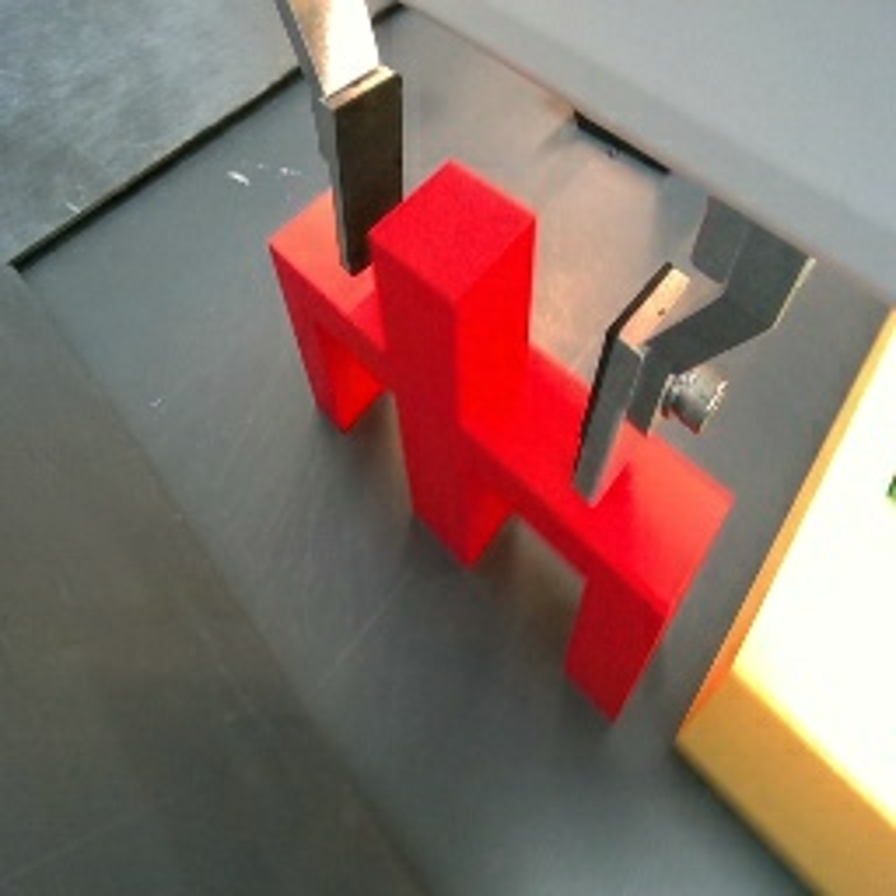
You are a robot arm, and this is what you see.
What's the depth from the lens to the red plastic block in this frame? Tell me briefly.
Its depth is about 13.2 centimeters.
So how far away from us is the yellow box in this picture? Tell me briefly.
Depth: 12.2 centimeters.
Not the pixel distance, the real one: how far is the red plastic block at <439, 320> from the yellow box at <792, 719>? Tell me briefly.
It comes to 10.5 centimeters.
